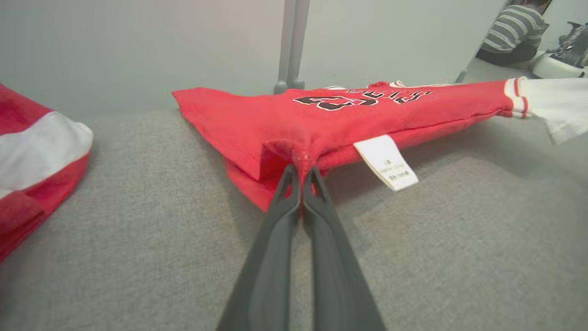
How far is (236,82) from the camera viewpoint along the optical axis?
1.857ft

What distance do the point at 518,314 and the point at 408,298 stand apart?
0.254 feet

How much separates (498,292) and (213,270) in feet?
0.60

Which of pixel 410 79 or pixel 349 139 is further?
pixel 410 79

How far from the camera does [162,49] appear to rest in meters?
0.45

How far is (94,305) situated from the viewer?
10.6 centimetres

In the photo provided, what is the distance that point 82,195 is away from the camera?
14.8cm

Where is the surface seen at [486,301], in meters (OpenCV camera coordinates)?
(0.123, 0.091, 0.136)

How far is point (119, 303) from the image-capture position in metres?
0.11

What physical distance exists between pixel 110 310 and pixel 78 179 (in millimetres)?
98

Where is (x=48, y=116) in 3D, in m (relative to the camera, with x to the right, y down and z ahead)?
(-0.169, -0.029, 0.146)

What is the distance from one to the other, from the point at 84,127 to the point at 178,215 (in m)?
0.12

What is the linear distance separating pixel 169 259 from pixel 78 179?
9.4 centimetres

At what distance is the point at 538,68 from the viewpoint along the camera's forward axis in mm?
1879

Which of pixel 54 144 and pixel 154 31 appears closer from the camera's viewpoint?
pixel 54 144

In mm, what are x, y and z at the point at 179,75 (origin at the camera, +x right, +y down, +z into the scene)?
(-261, -191, 508)

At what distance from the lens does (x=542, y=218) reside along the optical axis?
19.7 cm

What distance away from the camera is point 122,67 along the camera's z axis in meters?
0.45

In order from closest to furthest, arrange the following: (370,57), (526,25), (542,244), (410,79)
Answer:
(542,244)
(370,57)
(410,79)
(526,25)

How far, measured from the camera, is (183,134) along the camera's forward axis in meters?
0.21

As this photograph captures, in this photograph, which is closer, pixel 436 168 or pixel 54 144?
pixel 54 144

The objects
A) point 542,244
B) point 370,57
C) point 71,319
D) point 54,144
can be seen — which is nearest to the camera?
point 71,319

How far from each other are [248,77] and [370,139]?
482 mm
